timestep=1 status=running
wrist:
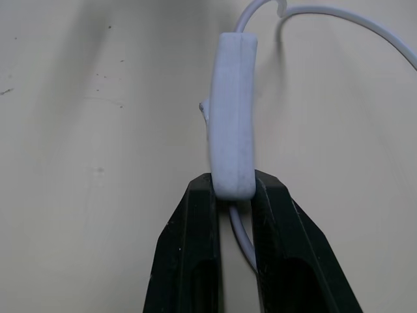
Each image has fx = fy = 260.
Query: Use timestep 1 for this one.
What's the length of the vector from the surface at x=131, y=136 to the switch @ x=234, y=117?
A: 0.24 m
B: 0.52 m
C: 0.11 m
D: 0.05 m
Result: D
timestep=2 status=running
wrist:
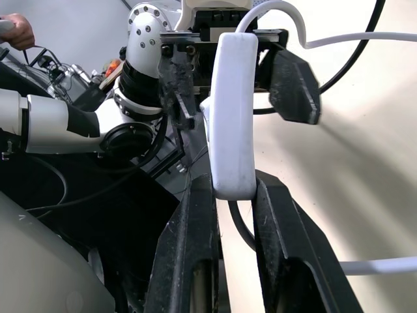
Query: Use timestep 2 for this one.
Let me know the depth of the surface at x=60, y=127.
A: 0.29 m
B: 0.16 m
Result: A
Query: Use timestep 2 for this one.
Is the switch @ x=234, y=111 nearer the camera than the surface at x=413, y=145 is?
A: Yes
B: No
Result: A
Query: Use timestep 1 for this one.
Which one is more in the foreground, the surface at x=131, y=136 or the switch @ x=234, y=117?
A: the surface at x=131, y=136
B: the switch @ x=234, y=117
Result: B
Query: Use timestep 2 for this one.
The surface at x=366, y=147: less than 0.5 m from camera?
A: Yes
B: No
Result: A
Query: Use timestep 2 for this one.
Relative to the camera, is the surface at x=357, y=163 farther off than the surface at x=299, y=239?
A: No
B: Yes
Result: B
